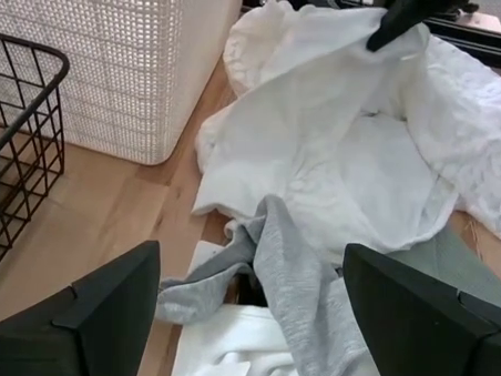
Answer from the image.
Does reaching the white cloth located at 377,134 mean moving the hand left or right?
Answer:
right
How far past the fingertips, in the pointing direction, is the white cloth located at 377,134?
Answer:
28.6 cm
